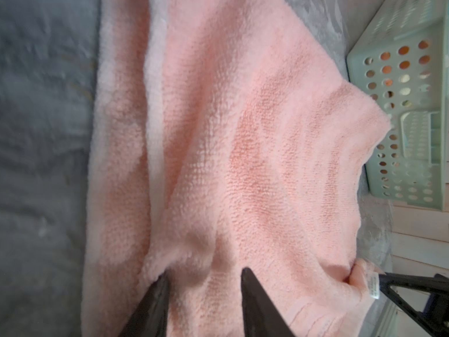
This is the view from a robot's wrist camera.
The pink towel @ (187, 164) is the goal; which way does the teal basket @ (398, 58) move relative to the camera: farther or closer? -> closer
Horizontally in the photo, is the path from the pink towel @ (187, 164) to the teal basket @ (398, 58) to the right or to the left? -> right
To drag the pink towel @ (187, 164) across to the teal basket @ (398, 58), does it go up or down in the image? -> up
